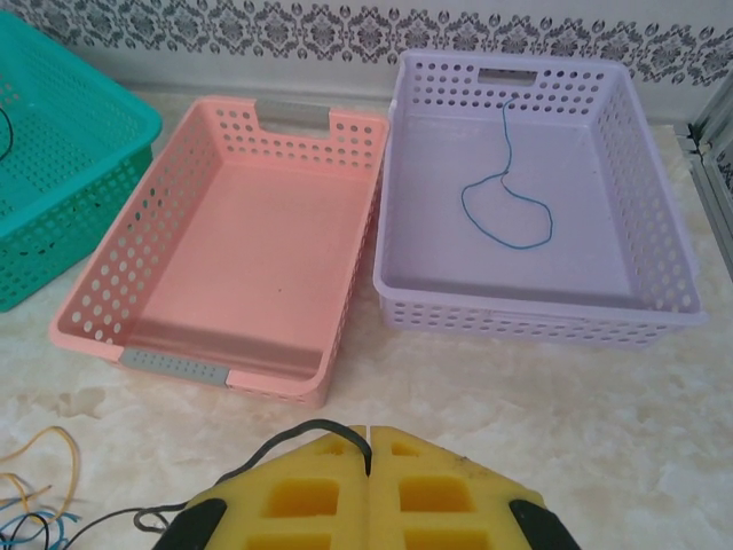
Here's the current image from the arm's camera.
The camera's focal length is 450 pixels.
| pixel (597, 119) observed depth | 54.8 cm |
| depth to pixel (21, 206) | 49.4 cm |
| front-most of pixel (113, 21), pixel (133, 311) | Pixel (133, 311) |
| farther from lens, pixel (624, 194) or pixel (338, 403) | Pixel (624, 194) |
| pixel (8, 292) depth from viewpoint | 40.9 cm |
